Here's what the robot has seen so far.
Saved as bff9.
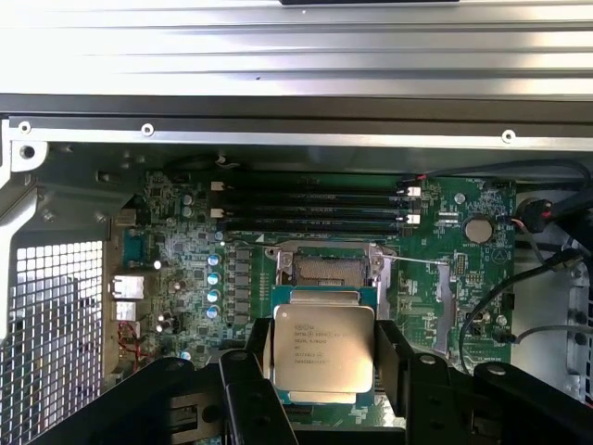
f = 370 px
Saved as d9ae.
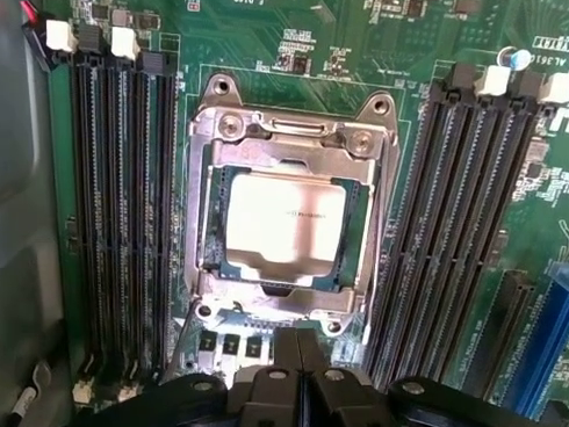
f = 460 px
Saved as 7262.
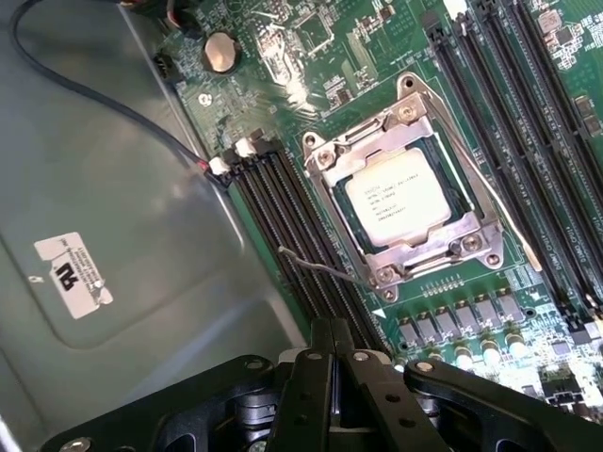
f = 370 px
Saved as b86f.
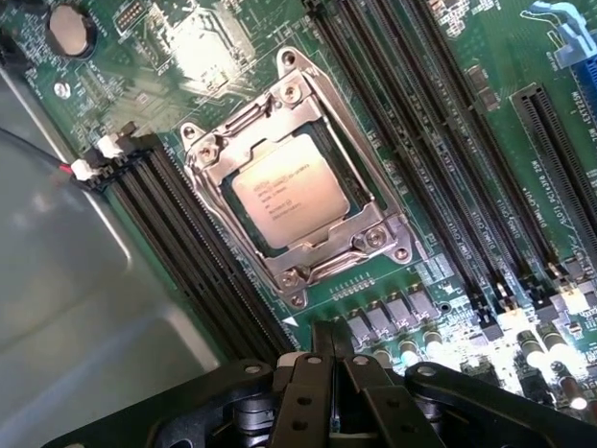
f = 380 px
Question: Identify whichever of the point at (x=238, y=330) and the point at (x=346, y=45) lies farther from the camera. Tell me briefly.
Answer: The point at (x=238, y=330) is farther.

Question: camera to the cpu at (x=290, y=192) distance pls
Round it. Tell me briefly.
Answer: The depth is 0.16 metres.

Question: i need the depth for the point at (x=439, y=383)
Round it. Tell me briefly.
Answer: Roughly 0.10 metres.

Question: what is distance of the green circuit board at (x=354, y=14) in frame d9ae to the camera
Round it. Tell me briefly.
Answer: It's 0.15 metres away.

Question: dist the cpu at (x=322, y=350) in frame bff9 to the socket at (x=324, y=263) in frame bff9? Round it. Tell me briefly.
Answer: Looks like 0.15 metres.

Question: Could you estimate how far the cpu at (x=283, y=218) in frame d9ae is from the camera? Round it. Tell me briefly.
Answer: Somewhere near 0.17 metres.

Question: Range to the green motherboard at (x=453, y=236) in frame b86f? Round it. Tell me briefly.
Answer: Close to 0.16 metres.

